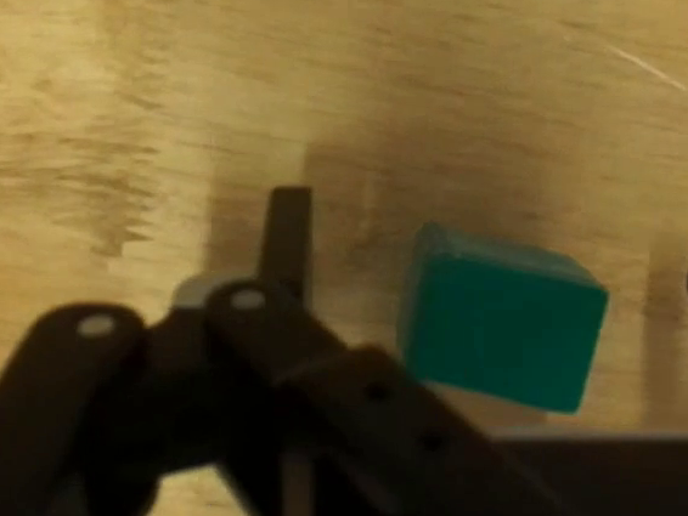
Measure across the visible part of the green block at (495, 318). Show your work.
True span ≈ 3.6 cm
Edge pixels: (405, 296), (596, 343)
Span in pixels = sqrt((596 - 405)^2 + (343 - 296)^2) = 197 px
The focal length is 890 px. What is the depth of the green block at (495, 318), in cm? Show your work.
Distance from the camera = focal length * true span / span in pixels = 890 * 3.6 / 197 = 16.3 cm
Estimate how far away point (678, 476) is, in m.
0.090
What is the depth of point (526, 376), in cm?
16.2
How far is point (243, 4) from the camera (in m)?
0.190
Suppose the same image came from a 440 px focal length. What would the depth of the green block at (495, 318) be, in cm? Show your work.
Distance from the camera = focal length * true span / span in pixels = 440 * 3.6 / 197 = 8.0 cm
